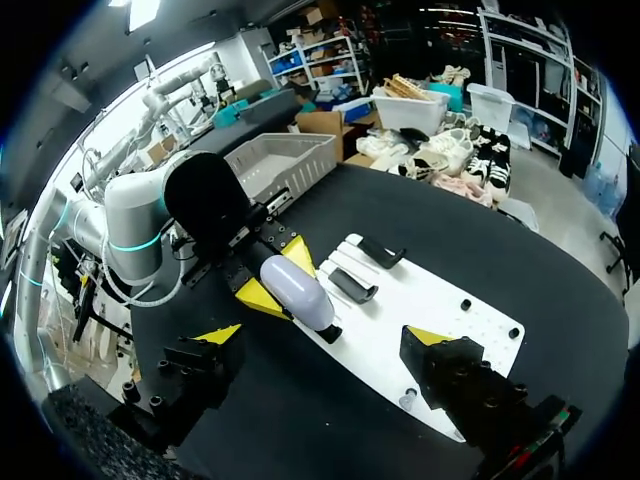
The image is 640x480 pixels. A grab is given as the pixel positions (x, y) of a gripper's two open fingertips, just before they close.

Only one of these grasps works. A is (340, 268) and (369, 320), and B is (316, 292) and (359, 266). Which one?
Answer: B

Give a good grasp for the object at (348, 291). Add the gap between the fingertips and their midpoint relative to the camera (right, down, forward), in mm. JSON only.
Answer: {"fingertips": [[327, 276], [384, 308]], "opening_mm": 89, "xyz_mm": [37, 51, 261]}

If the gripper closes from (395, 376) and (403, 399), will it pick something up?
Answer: No

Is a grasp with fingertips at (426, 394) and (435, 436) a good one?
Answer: No

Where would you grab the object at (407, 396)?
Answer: [[403, 375], [405, 422]]

